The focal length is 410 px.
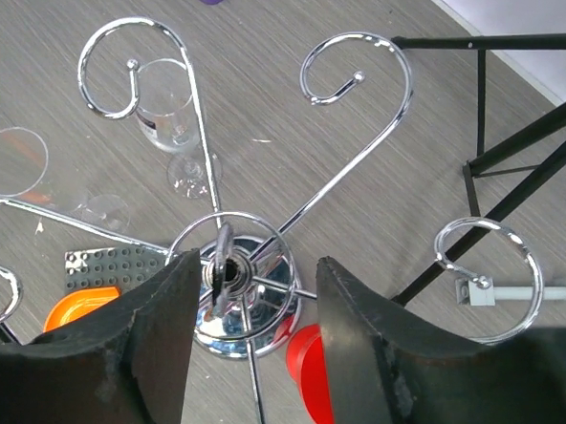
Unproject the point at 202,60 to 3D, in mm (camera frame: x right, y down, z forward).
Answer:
(-109, -204, 553)

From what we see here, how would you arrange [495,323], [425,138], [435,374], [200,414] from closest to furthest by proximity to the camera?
[435,374]
[200,414]
[495,323]
[425,138]

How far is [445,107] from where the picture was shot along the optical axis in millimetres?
567

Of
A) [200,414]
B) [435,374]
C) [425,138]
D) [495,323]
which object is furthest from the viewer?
[425,138]

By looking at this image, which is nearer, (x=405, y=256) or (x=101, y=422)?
(x=101, y=422)

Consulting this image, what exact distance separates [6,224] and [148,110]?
0.31 meters

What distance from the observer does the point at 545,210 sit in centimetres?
54.6

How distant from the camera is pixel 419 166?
1.789 ft

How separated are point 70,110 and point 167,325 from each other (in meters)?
0.52

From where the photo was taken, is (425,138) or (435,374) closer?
(435,374)

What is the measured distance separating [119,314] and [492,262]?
0.53 metres

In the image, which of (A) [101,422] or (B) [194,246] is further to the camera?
(B) [194,246]

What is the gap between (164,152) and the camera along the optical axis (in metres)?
0.52

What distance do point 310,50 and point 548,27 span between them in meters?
0.30

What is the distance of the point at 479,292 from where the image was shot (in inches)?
19.02

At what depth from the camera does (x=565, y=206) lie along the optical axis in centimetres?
54.9

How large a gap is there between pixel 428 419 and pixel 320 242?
0.46 meters

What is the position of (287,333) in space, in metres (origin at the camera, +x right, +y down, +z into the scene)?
(0.004, 0.142, 0.481)

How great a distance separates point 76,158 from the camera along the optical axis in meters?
0.51

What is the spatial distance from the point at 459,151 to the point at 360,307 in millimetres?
517

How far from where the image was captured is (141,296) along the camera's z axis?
9.9cm

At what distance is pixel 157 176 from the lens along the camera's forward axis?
512mm

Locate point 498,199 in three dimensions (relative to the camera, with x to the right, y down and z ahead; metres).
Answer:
(0.277, -0.017, 0.543)
